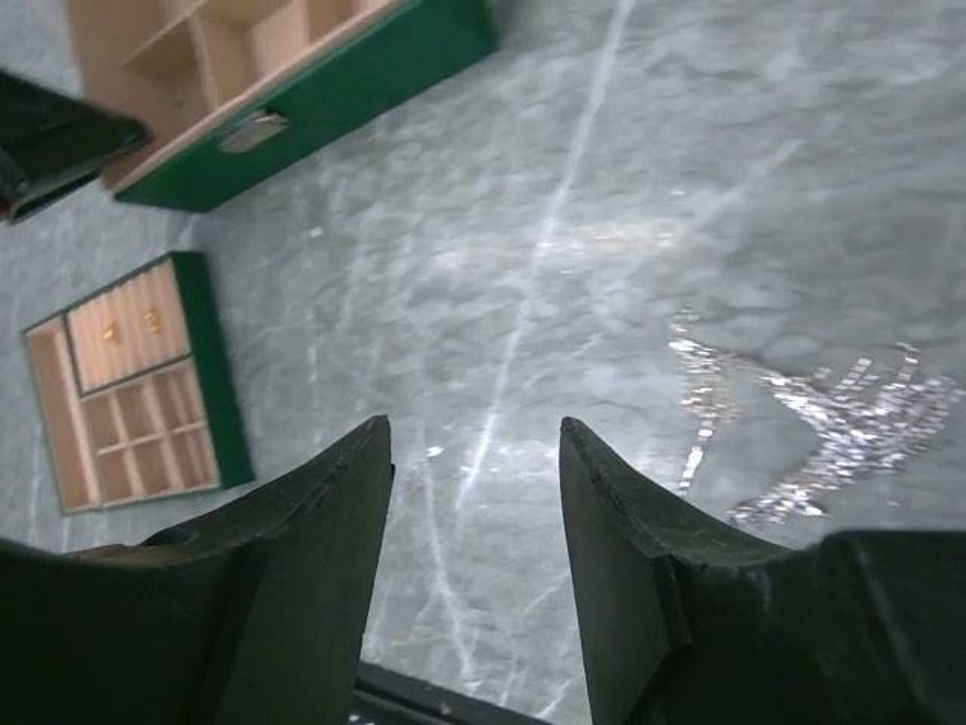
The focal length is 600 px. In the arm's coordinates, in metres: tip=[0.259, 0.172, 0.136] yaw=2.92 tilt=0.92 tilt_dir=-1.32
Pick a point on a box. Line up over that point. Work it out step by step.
Box: pixel (129, 363)
Going straight down, the gripper lands at: (633, 380)
Error right in the picture: about -0.349 m
Error up in the picture: about -0.008 m, after correcting for the viewing angle (in raw pixels, the point is above the landing spot)
Picture right, in the arm's axes = (cos(yaw), sin(yaw)) = (cos(2.92), sin(2.92)) = (-0.976, 0.220)
Picture up, in the arm's axes = (-sin(yaw), cos(yaw)) = (-0.220, -0.976)
Move = error right * picture right + error up * picture up = -0.349 * (-0.976, 0.220) + (-0.008) * (-0.220, -0.976) = (0.342, -0.069) m
Goal = tip + move = (0.259, 0.172) + (0.342, -0.069) = (0.601, 0.103) m
Distance to move = sqrt(0.342^2 + (-0.069)^2) = 0.349 m
Lined up to begin with (within 0.02 m)? 0.349 >= 0.02, so no
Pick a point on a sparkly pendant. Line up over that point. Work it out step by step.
Sparkly pendant: pixel (870, 423)
Going straight down, the gripper lands at: (633, 380)
Error right in the picture: about 0.089 m
Error up in the picture: about -0.011 m
Picture right, in the arm's axes = (cos(yaw), sin(yaw)) = (cos(2.92), sin(2.92)) = (-0.976, 0.220)
Picture up, in the arm's axes = (-sin(yaw), cos(yaw)) = (-0.220, -0.976)
Move = error right * picture right + error up * picture up = 0.089 * (-0.976, 0.220) + (-0.011) * (-0.220, -0.976) = (-0.084, 0.030) m
Goal = tip + move = (0.259, 0.172) + (-0.084, 0.030) = (0.175, 0.202) m
Distance to move = sqrt((-0.084)^2 + 0.030^2) = 0.089 m
Lined up to begin with (within 0.02 m)? 0.089 >= 0.02, so no
